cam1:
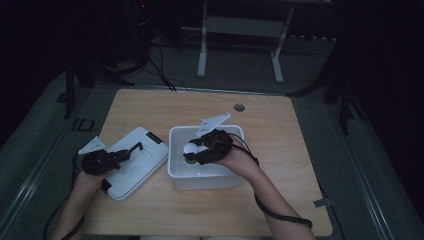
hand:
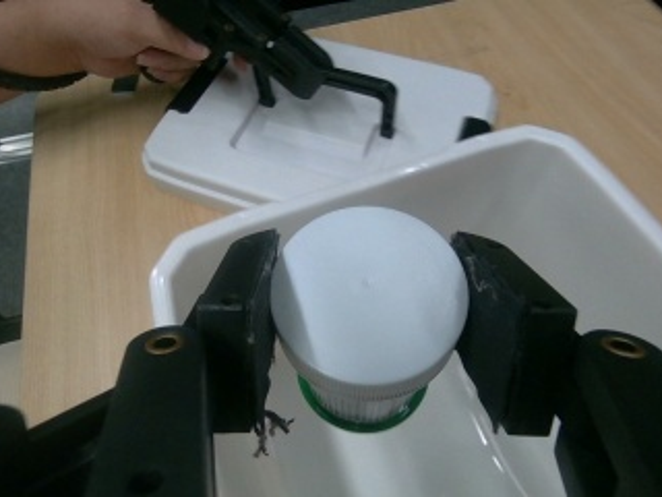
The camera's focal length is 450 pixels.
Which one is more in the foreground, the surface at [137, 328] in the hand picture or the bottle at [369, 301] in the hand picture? bottle at [369, 301] in the hand picture
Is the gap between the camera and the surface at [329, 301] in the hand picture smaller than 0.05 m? No
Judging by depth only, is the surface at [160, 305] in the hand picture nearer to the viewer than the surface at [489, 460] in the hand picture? Yes
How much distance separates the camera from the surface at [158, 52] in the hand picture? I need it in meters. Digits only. 0.304
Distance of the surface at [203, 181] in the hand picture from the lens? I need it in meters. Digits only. 0.309
